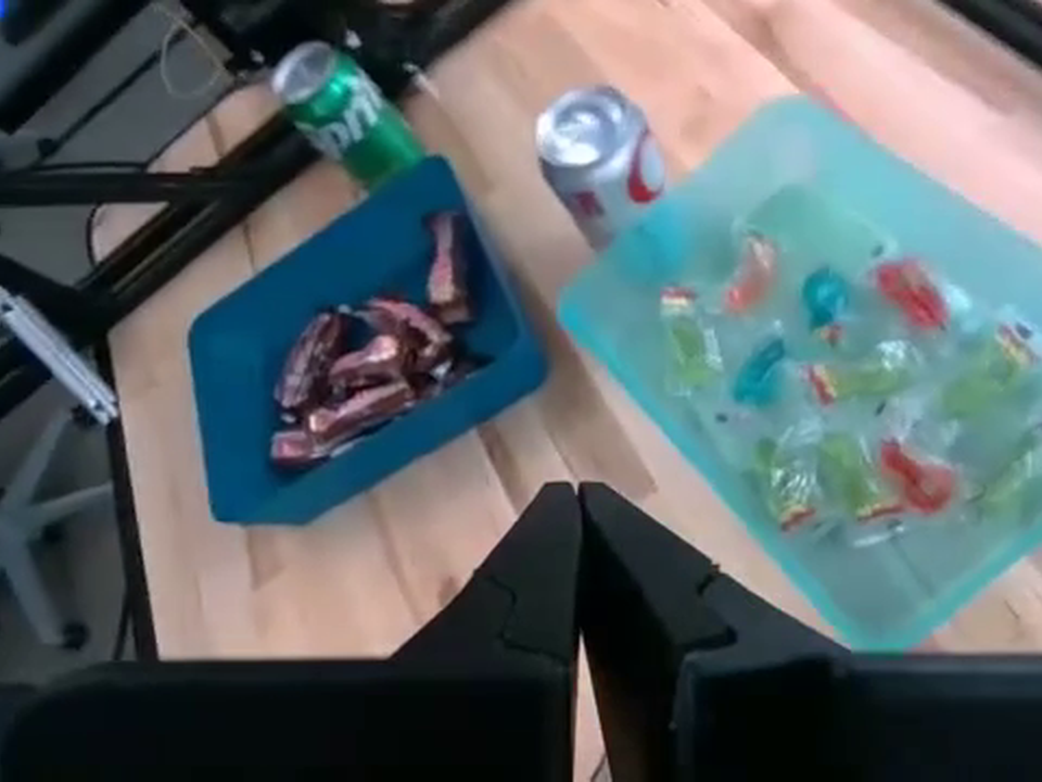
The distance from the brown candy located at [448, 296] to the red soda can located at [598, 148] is 0.177m.
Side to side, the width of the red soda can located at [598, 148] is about 0.061m.
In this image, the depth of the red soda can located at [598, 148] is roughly 0.377m.
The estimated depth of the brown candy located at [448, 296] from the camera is 0.515m.
